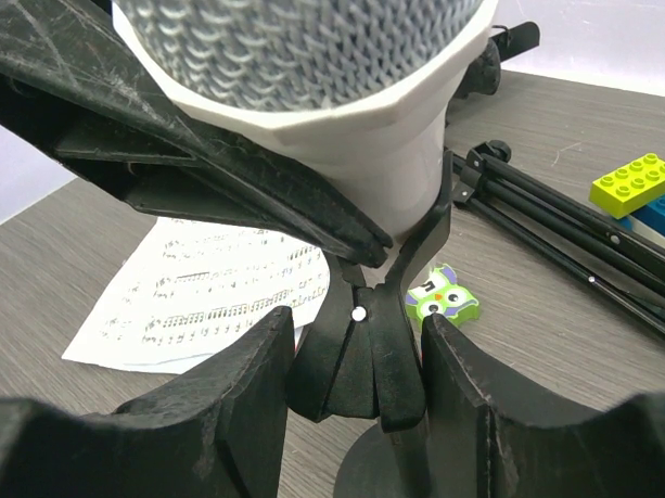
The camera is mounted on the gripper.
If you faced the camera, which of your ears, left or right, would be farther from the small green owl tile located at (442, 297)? right
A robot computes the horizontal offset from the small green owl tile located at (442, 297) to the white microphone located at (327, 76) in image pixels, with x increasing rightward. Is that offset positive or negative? negative
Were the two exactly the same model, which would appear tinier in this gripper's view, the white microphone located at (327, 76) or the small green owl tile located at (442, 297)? the small green owl tile
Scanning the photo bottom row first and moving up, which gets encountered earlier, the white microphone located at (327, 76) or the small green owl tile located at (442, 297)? the small green owl tile
